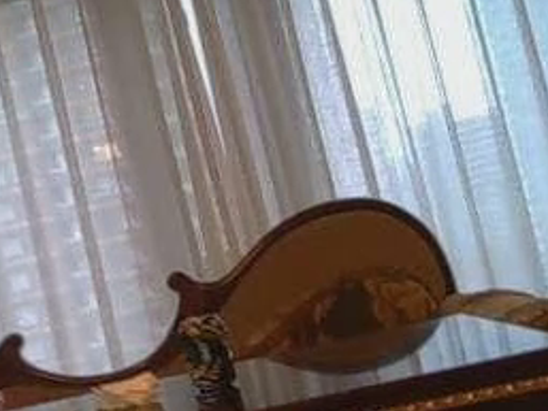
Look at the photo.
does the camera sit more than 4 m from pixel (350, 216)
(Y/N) N.
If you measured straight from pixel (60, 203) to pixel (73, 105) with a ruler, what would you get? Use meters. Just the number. 0.38
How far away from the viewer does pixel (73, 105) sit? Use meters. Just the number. 3.13
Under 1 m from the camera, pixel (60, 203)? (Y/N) N.
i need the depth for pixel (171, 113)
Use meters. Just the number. 3.18
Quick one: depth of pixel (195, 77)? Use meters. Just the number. 3.19
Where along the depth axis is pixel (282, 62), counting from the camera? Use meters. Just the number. 3.25
